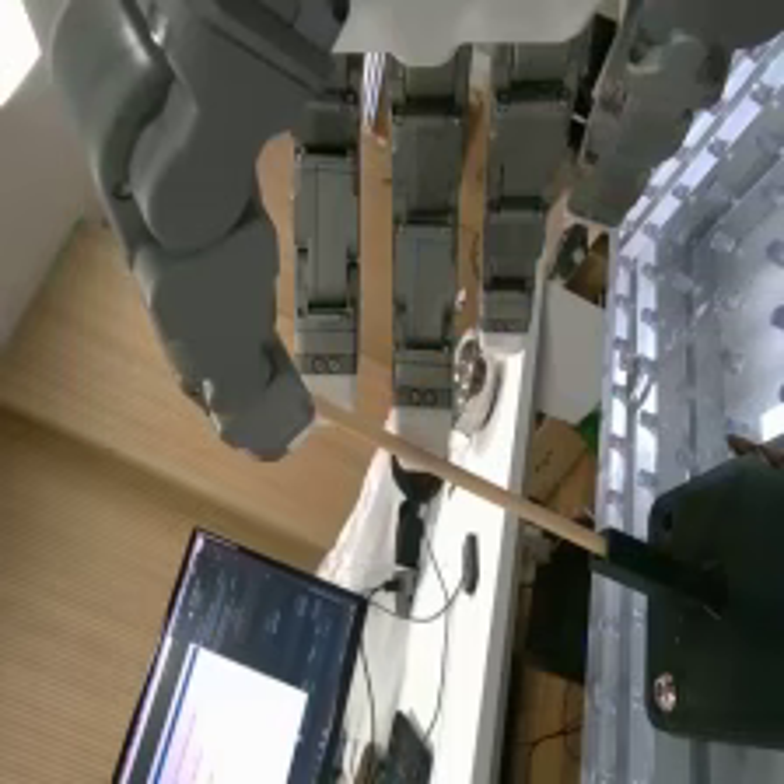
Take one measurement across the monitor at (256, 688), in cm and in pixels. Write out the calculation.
True span ≈ 31.9 cm
Edges: (156, 656), (342, 717)
Apparent span = √((342 − 156)² + (717 − 656)²) = 196 px
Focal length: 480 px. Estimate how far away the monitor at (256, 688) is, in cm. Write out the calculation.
Depth = focal length × true span ÷ apparent span = 480 × 31.9 ÷ 196 = 78.1 cm
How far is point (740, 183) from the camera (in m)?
0.228
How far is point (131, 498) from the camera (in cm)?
242.2
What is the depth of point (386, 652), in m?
0.952
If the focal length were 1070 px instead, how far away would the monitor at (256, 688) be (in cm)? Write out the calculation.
Depth = focal length × true span ÷ apparent span = 1070 × 31.9 ÷ 196 = 174.1 cm
